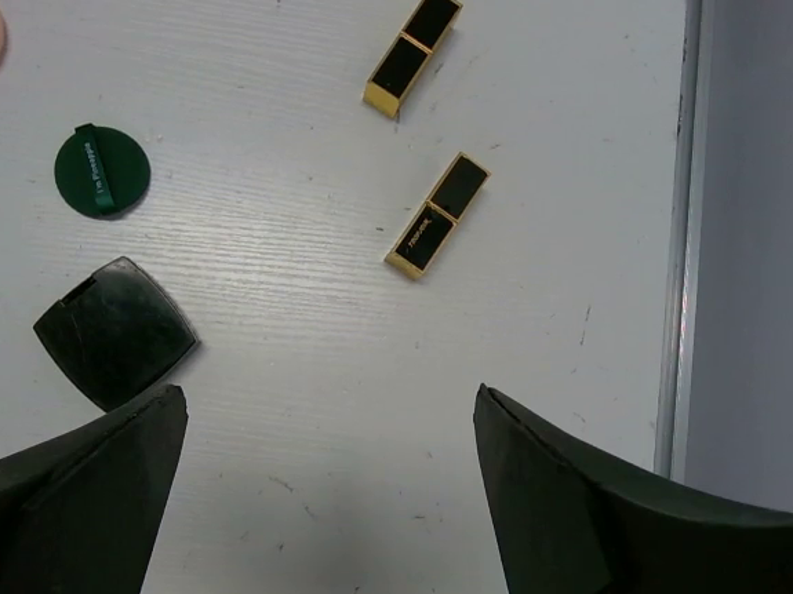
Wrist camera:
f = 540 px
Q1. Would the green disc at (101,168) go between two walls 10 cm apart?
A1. yes

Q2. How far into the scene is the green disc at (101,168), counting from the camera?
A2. Estimated at 30.3 cm.

